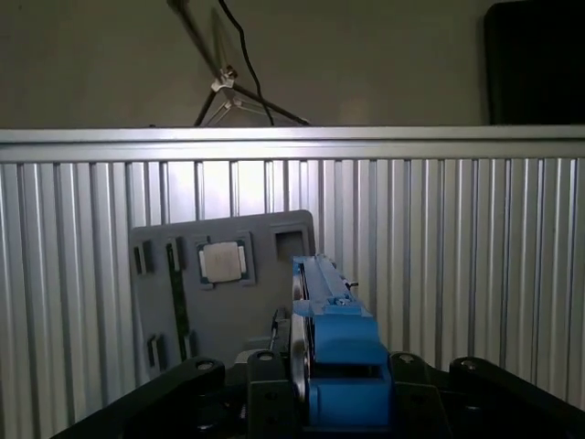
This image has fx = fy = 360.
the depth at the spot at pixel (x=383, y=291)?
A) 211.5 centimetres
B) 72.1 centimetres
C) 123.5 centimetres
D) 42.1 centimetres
D) 42.1 centimetres

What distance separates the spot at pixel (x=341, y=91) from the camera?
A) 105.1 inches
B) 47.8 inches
B) 47.8 inches

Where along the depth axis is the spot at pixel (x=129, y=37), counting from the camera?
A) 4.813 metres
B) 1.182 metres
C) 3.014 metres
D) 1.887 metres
B) 1.182 metres

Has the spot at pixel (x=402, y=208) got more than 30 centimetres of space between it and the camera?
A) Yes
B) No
A) Yes

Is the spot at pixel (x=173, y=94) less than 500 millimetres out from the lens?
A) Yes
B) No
B) No

